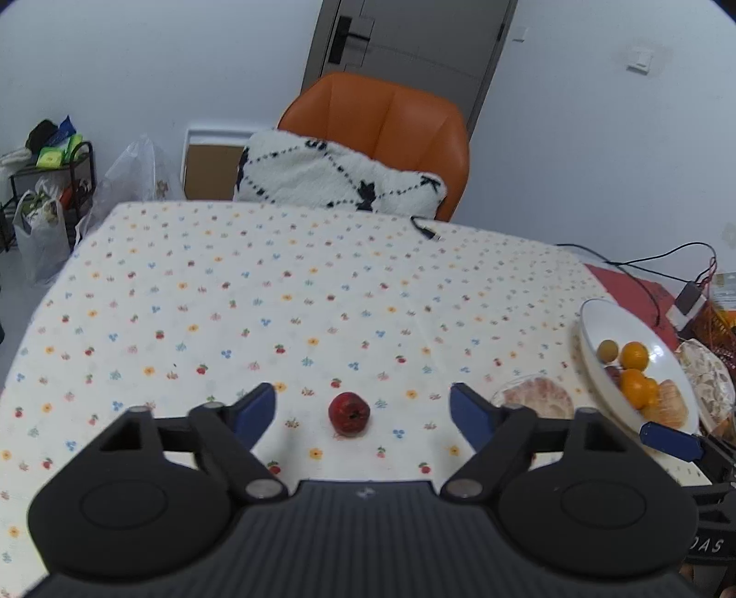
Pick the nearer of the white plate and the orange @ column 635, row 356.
Going with the orange.
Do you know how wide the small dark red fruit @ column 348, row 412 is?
About 2.5 cm.
